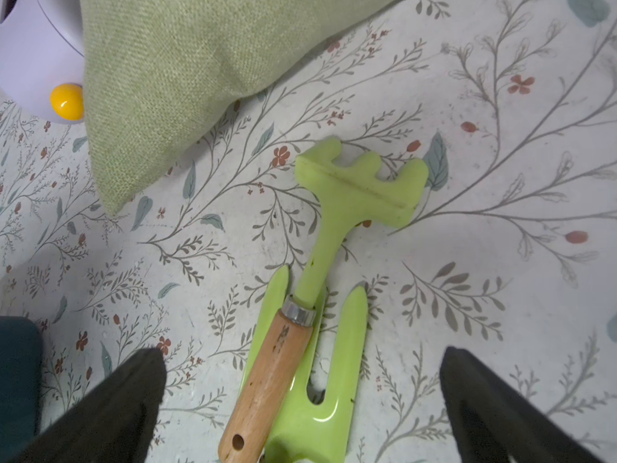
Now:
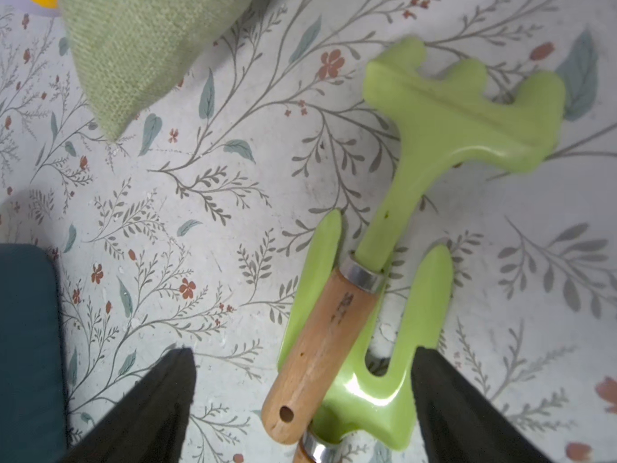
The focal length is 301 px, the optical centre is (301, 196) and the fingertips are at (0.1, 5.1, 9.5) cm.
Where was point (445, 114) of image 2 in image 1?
[346, 190]
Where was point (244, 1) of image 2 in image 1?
[212, 119]
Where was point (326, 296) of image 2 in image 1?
[270, 331]
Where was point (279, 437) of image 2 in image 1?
out of view
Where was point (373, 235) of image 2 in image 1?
[305, 279]
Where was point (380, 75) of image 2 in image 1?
[304, 165]
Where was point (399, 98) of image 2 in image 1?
[317, 180]
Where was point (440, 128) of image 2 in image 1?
[344, 199]
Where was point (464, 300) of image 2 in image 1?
[380, 331]
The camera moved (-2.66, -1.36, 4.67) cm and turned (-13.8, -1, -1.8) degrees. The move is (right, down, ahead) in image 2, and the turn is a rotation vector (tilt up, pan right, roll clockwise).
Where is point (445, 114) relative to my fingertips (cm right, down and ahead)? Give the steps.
Match in image 1: (346, 190)
Lens distortion: small
With the camera's turn undone = (346, 190) rotated by (13.8, 1, 1.8) degrees = (354, 117)
Shift in x = 354 − 445 = -91 px
Pixels from centre = 354 − 301 = 53 px
Depth = (focal length × move right − pixels from centre × move ahead) / shift = (301 × (-2.66) − 53 × 4.67) / (-91) = (-800.66 − 247.51) / (-91) = -1048.17 / (-91) = 11.5 cm
Right of the camera ≈ 5.5 cm
Down from the camera ≈ -2.9 cm
Offset = (right, down, depth) − fingertips = (5.5, -2.9, 11.5) − (0.1, 5.1, 9.5) = (5.4, -8.0, 2.0) cm
Would closing now pinch that exact spot? no
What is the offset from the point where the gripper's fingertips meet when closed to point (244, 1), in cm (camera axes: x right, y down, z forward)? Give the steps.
Match in image 1: (212, 119)
Lens distortion: small, but non-square pixels can throw off triangulation
Depth by eye ≈ 13.1 cm
Right of the camera ≈ -2.5 cm
Down from the camera ≈ -7.9 cm
Offset = (right, down, depth) − fingertips = (-2.5, -7.9, 13.1) − (0.1, 5.1, 9.5) = (-2.6, -13.0, 3.6) cm
Would closing now pinch that exact spot? no
